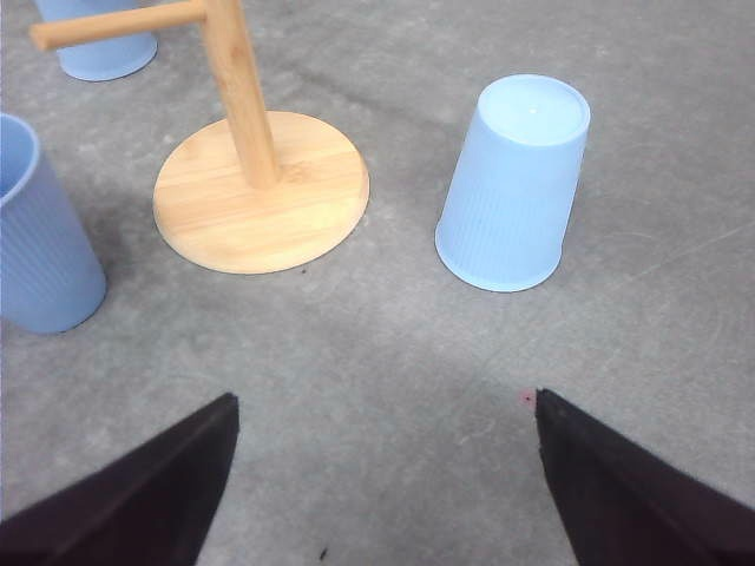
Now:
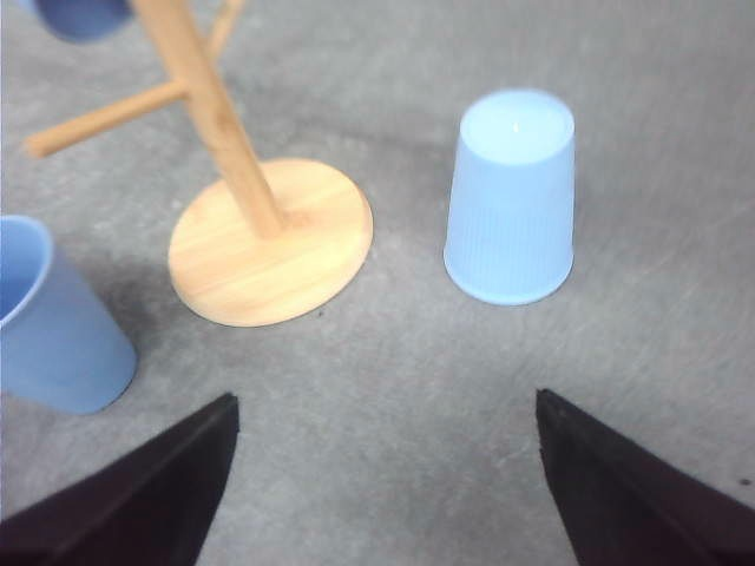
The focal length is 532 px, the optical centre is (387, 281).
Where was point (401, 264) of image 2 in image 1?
[391, 235]
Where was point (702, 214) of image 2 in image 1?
[690, 232]
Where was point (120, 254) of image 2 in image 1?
[103, 179]
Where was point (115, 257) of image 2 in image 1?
[96, 182]
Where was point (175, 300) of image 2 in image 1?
[154, 234]
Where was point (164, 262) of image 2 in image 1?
[148, 195]
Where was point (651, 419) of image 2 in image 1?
[614, 418]
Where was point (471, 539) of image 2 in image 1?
[424, 509]
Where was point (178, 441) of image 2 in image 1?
on the gripper
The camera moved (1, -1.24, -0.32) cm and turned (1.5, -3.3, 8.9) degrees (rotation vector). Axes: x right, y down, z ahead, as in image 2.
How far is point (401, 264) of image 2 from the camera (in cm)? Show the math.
Same point in image 1: (391, 235)
Lens distortion: small
Corrected for the turn = (391, 235) rotated by (-1.5, 3.3, -8.9) degrees = (415, 246)
Disparity in y = 246 − 264 = -18 px
Pixels from centre = 246 − 281 = -35 px
Depth = (focal length × move down − pixels from centre × move ahead) ÷ disparity = (532 × (-1.24) − (-35) × (-0.32)) ÷ (-18) = (-659.68 − 11.2) ÷ (-18) = -670.88 ÷ (-18) = 37.3 cm
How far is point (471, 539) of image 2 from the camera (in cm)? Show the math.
Same point in image 1: (424, 509)
Lens distortion: small
Corrected for the turn = (424, 509) rotated by (-1.5, 3.3, -8.9) degrees = (492, 516)
Disparity in y = 516 − 539 = -23 px
Pixels from centre = 516 − 281 = 235 px
Depth = (focal length × move down − pixels from centre × move ahead) ÷ disparity = (532 × (-1.24) − 235 × (-0.32)) ÷ (-23) = (-659.68 − (-75.2)) ÷ (-23) = -584.48 ÷ (-23) = 25.4 cm
